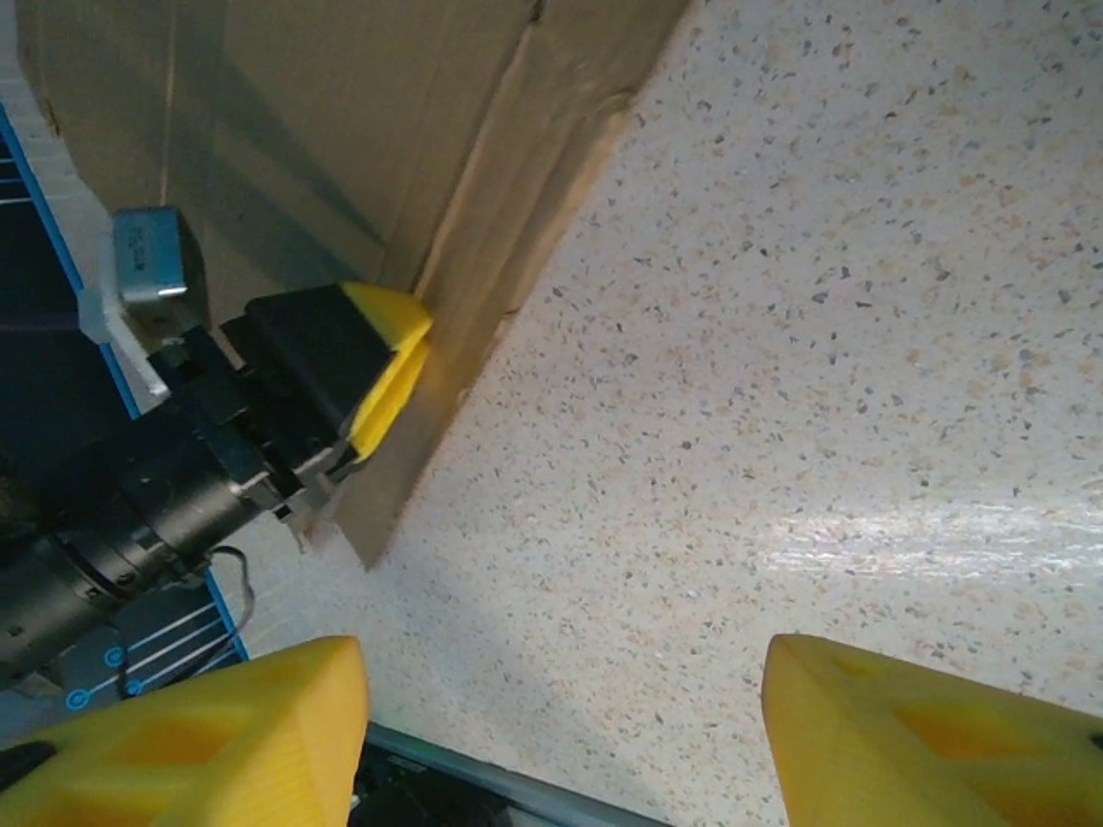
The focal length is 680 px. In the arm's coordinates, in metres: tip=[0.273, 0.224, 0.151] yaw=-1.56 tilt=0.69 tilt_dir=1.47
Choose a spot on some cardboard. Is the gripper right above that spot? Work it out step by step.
Cardboard: at (411, 145)
Spot straight below the gripper: (873, 393)
Offset right in the picture ≈ -0.186 m
Offset up in the picture ≈ 0.069 m
Picture right, in the arm's axes = (cos(yaw), sin(yaw)) = (cos(-1.56), sin(-1.56)) = (0.011, -1.000)
Picture up, in the arm's axes = (-sin(yaw), cos(yaw)) = (1.000, 0.011)
Move = offset right × picture right + offset up × picture up = -0.186 × (0.011, -1.000) + 0.069 × (1.000, 0.011) = (0.067, 0.187) m
New position = tip + move = (0.273, 0.224) + (0.067, 0.187) = (0.340, 0.411) m
Distance to move = √(0.067² + 0.187²) = 0.199 m
Lined up (within 0.02 m)? 0.199 ≥ 0.02, so no
